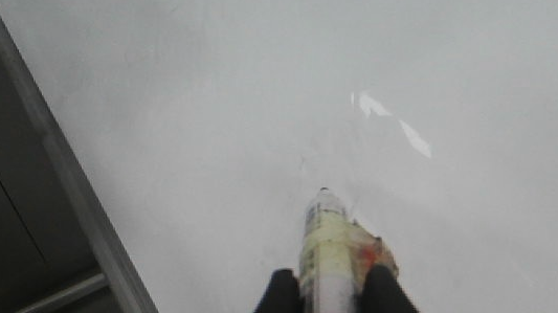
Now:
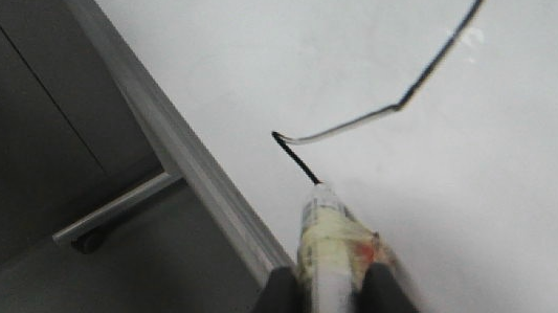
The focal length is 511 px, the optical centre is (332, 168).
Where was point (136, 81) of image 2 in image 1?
[117, 253]
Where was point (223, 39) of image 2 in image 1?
[204, 238]
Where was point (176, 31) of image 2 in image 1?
[162, 220]
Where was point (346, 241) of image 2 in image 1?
moved
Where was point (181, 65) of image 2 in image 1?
[162, 250]
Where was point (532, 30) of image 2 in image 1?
[452, 302]
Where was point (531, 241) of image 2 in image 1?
out of view
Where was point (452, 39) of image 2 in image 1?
hidden
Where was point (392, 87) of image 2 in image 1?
out of view
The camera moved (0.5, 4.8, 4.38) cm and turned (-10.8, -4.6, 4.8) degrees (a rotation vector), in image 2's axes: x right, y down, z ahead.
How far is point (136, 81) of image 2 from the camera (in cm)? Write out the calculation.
Match in image 1: (117, 253)
Lens distortion: small
Corrected for the turn = (117, 253) rotated by (10.8, 4.6, -4.8) degrees = (170, 170)
Disparity in y = 170 − 81 = 89 px
Pixels from centre = 170 − 168 = 2 px
Depth = (focal length × move down − pixels from centre × move ahead) / disparity = (511 × 4.8 − 2 × 4.38) / 89 = (2452.8 − 8.76) / 89 = 2444.04 / 89 = 27.5 cm
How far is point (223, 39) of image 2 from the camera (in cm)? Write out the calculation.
Match in image 1: (204, 238)
Lens distortion: small
Corrected for the turn = (204, 238) rotated by (10.8, 4.6, -4.8) degrees = (250, 149)
Disparity in y = 149 − 39 = 110 px
Pixels from centre = 149 − 168 = -19 px
Depth = (focal length × move down − pixels from centre × move ahead) / disparity = (511 × 4.8 − (-19) × 4.38) / 110 = (2452.8 − (-83.22)) / 110 = 2536.02 / 110 = 23.1 cm
